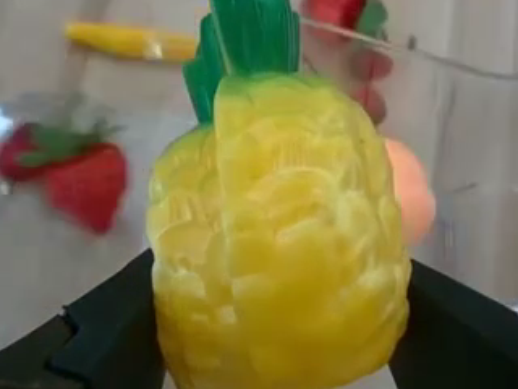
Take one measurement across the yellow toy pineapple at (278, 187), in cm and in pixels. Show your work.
Physical span ≈ 3.9 cm
Edge pixels: (149, 201), (391, 176)
Span in the image = √((391 − 149)² + (201 − 176)²) = 243 px
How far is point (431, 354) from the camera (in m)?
0.082
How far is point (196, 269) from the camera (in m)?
0.076
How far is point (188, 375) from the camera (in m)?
0.081
